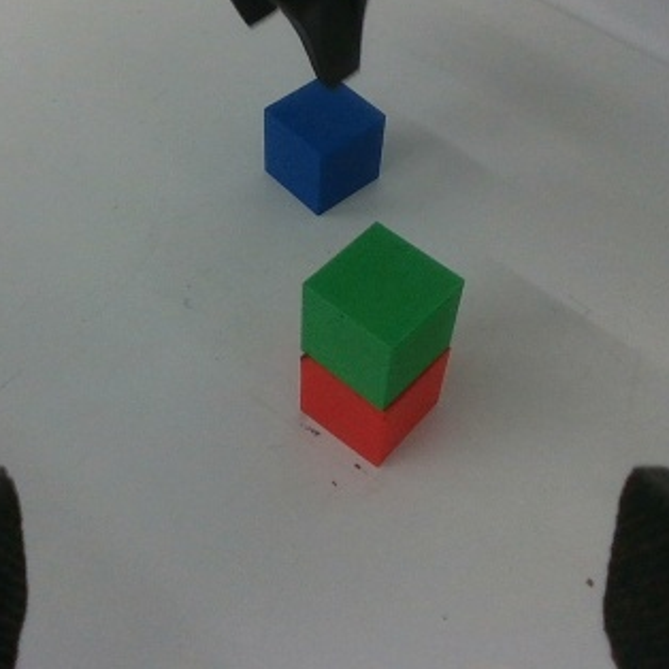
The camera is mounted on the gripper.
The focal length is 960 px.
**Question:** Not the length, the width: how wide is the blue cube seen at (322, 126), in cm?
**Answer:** About 7.3 cm

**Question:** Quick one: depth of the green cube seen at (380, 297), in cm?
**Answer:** About 40.3 cm

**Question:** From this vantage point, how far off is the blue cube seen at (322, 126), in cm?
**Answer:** About 55.0 cm

